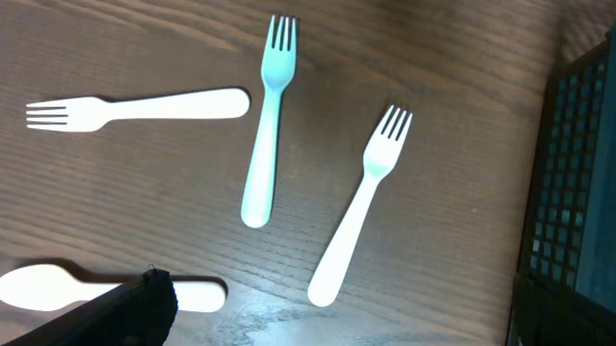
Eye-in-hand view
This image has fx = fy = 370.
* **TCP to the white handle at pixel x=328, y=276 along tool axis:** 0.142 meters
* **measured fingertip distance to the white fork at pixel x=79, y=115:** 0.276 meters
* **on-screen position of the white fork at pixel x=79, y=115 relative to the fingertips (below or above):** above
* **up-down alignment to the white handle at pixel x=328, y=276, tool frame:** down by 0.131 meters
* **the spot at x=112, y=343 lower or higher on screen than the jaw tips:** lower
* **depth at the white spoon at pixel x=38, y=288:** 0.266 meters
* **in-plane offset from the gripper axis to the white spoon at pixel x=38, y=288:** left by 0.222 meters, down by 0.129 meters
